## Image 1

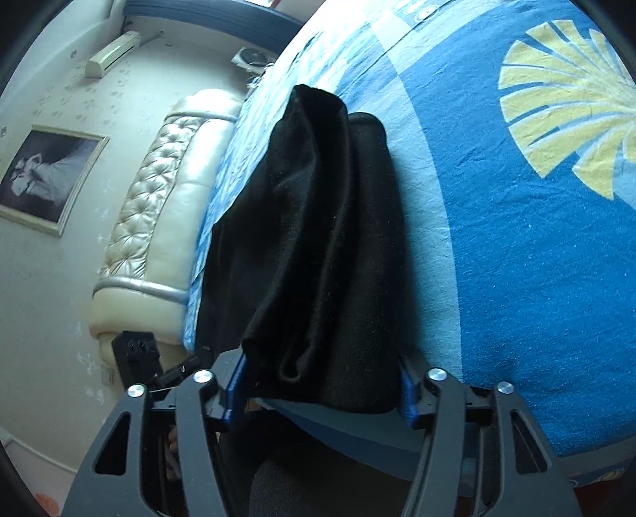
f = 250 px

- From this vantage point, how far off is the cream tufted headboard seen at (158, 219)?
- Roughly 107.3 centimetres
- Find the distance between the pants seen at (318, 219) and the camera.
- Roughly 10.5 centimetres
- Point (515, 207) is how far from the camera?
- Roughly 7.0 centimetres
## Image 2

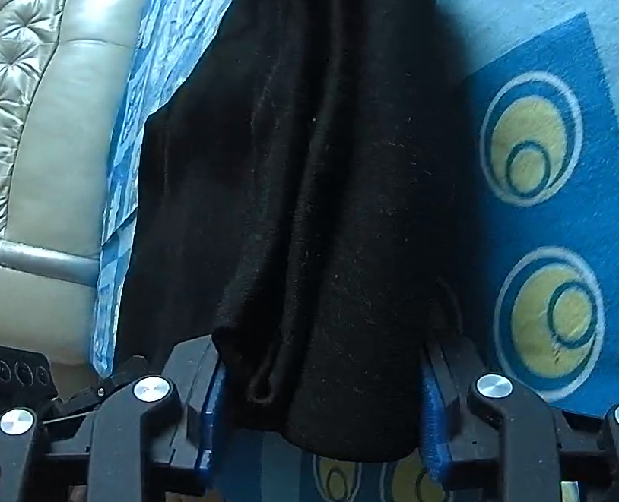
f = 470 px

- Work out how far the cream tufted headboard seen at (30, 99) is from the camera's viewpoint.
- Roughly 105.9 centimetres
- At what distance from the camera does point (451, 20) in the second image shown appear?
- Roughly 14.0 centimetres
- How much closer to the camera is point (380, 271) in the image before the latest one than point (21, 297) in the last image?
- 85.5 centimetres
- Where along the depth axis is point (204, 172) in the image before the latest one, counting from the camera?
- Roughly 122.9 centimetres
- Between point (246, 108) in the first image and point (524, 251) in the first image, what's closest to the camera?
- Point (524, 251) in the first image
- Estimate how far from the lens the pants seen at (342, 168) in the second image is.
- Roughly 10.7 centimetres
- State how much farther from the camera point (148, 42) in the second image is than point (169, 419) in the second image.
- Roughly 91.8 centimetres
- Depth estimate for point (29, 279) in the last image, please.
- Roughly 96.3 centimetres
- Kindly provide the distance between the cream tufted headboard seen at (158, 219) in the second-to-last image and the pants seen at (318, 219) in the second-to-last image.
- Roughly 132.0 centimetres
